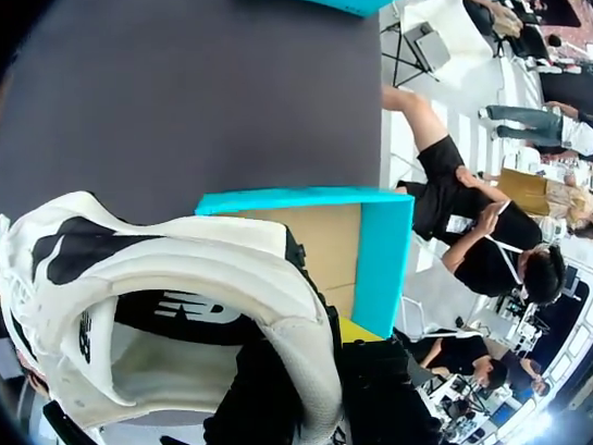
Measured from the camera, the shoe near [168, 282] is 2.7 inches away.
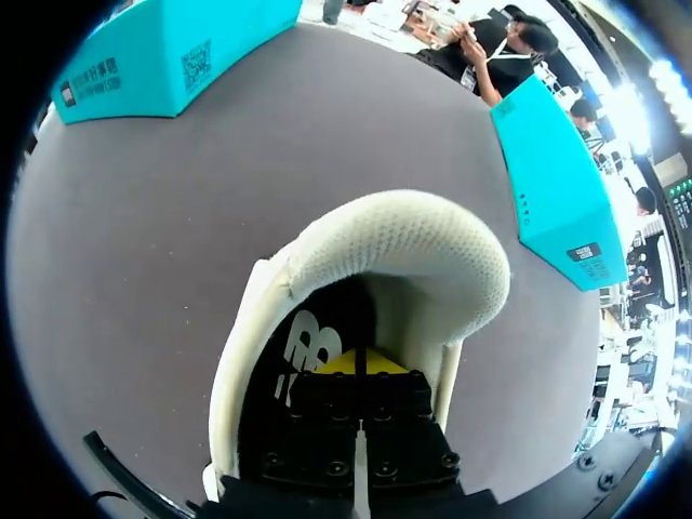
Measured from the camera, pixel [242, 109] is 5.9 inches away.
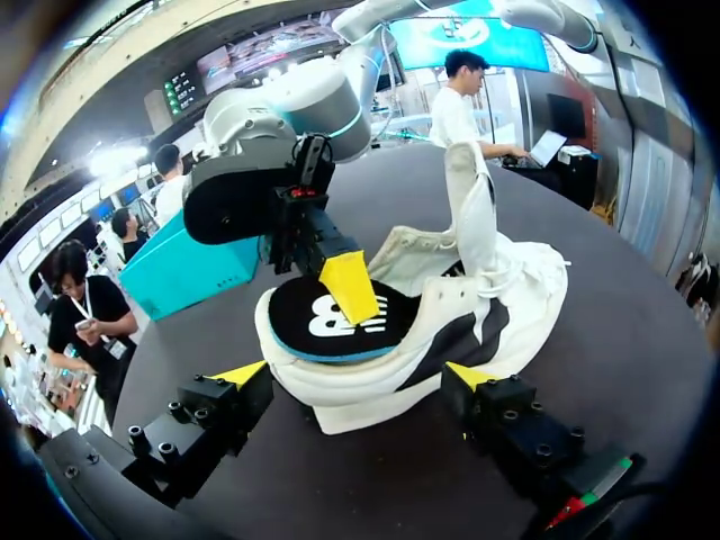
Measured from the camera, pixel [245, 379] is 3.0 inches away.
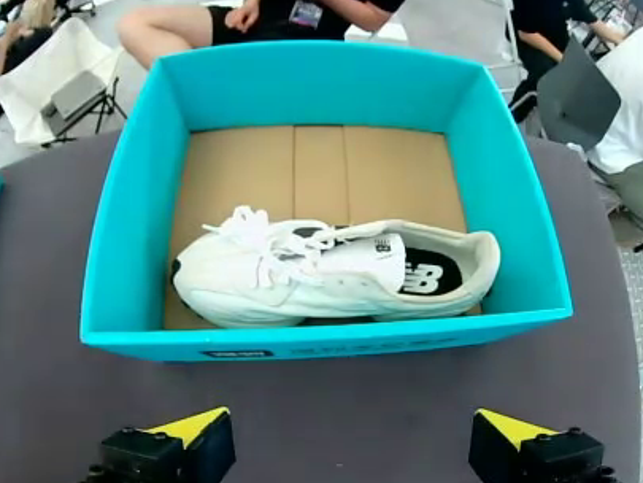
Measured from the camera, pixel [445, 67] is 13.1 inches away.
